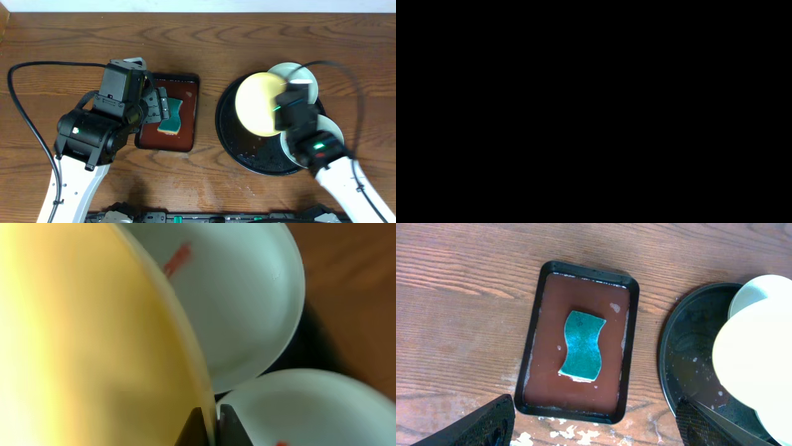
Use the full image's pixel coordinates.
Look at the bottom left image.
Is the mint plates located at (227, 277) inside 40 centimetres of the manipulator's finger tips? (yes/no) yes
